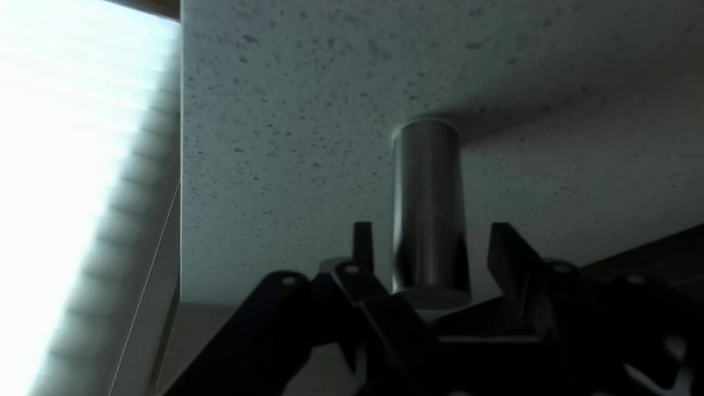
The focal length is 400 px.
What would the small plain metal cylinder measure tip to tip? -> 8.4 centimetres
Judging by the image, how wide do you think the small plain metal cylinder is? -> 2.9 centimetres
